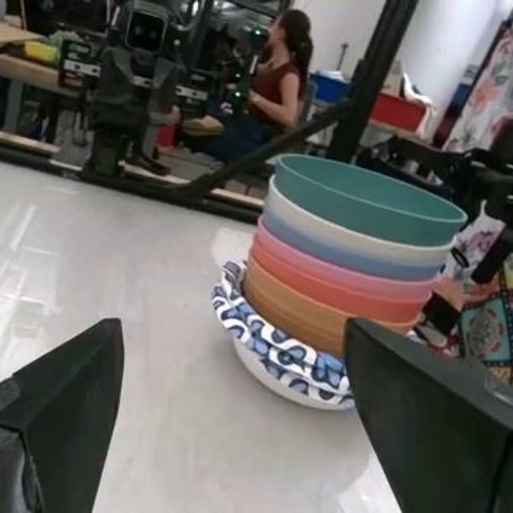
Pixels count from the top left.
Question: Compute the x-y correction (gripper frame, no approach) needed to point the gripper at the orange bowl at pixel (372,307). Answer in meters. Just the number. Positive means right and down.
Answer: (0.121, 0.090)

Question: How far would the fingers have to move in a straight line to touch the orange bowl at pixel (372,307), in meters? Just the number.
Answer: 0.255

